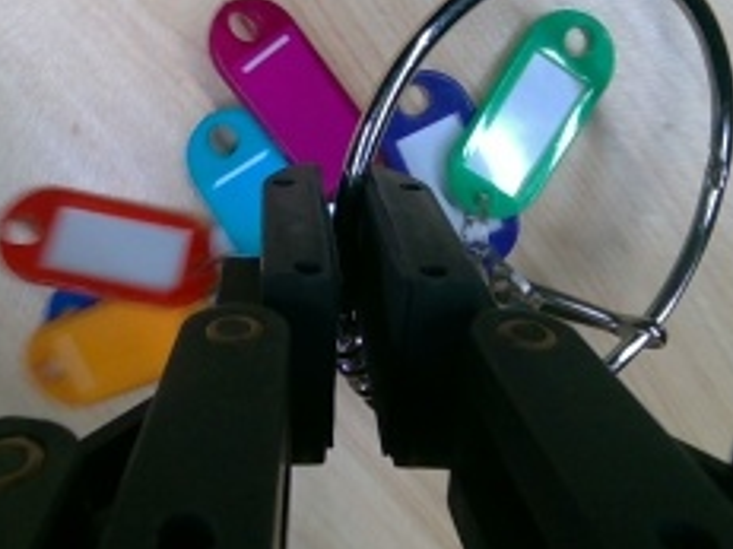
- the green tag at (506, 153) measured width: 2.0 cm
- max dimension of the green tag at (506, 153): 4.9 cm
